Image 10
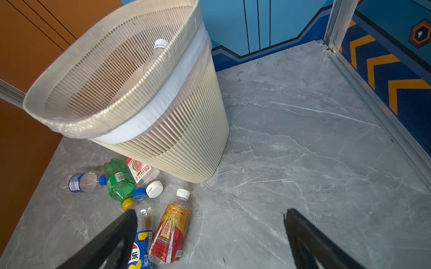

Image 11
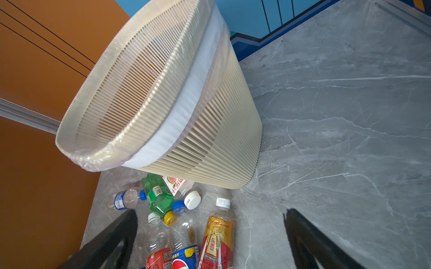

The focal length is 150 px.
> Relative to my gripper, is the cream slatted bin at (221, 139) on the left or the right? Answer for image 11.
right
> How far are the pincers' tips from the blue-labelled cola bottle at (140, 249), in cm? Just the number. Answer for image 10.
31.1
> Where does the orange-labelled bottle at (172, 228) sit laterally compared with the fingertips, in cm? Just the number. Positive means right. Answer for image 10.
-7.3
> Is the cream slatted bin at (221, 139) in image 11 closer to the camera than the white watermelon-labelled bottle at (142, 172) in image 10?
Yes.
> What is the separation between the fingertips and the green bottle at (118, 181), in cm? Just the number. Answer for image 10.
39.6
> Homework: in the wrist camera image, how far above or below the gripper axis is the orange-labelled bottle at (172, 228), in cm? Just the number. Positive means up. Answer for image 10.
-21.5
